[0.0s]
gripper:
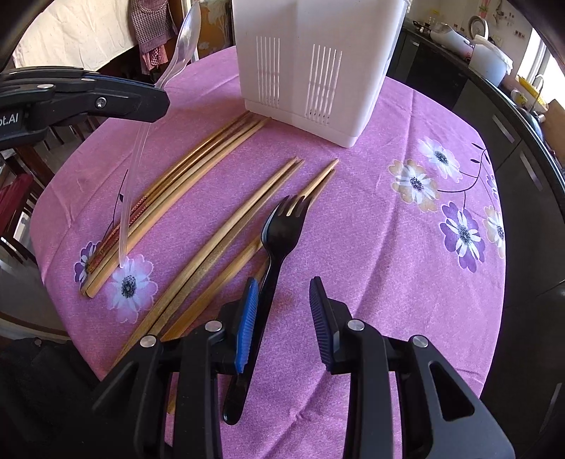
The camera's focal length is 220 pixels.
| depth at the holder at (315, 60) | 13 cm |
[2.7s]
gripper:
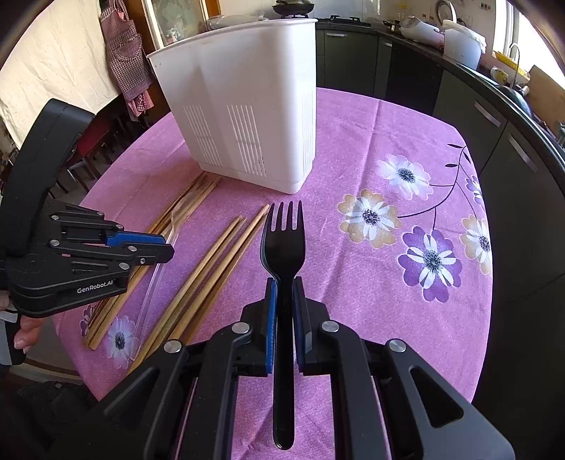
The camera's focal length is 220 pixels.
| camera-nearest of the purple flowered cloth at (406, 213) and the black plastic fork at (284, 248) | The black plastic fork |
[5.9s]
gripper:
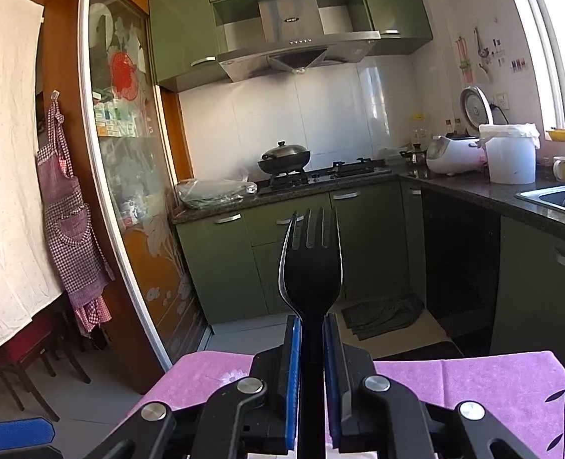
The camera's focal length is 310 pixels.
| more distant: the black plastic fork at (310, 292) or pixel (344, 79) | Pixel (344, 79) |
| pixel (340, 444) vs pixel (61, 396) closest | Pixel (340, 444) |
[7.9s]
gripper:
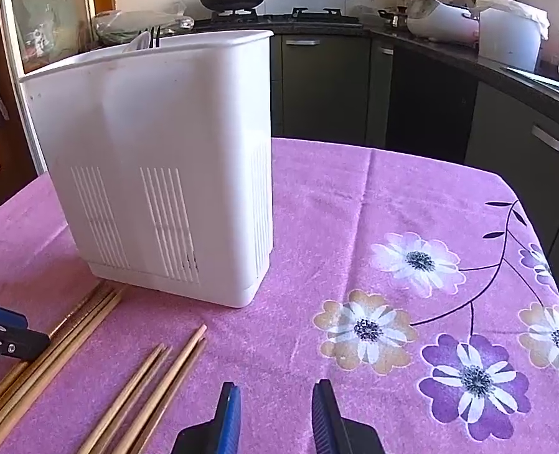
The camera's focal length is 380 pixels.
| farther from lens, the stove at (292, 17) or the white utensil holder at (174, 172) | The stove |
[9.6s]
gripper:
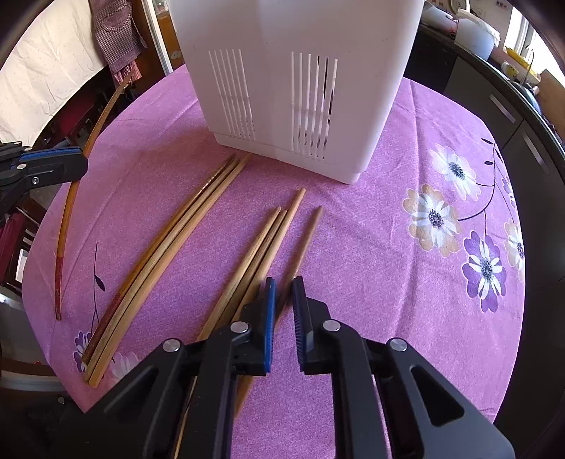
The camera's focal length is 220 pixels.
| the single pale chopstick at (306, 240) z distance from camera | 14 cm |
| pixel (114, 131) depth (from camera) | 22 cm |
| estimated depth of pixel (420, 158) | 17 cm |
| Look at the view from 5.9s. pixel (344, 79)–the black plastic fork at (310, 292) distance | 219 cm |
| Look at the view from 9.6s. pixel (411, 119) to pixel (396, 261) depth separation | 7 cm |
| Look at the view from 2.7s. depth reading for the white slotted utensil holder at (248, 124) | 15 cm |
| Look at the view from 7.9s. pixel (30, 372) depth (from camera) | 19 cm |
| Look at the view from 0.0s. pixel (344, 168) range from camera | 18 cm |
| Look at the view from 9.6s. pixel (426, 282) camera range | 12 cm |
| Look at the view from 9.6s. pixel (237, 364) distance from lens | 6 cm |
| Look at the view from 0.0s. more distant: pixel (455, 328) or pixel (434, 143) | Pixel (434, 143) |
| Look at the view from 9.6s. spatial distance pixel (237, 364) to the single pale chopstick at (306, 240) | 9 cm |
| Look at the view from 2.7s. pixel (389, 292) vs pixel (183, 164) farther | Pixel (183, 164) |
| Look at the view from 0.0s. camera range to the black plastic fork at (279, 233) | 14 cm |
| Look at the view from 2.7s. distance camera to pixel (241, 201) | 22 cm |
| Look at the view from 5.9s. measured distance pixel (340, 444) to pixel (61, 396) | 220 cm |
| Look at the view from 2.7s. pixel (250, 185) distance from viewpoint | 23 cm |
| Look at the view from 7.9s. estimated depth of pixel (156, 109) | 17 cm |
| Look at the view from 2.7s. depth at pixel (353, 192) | 21 cm |
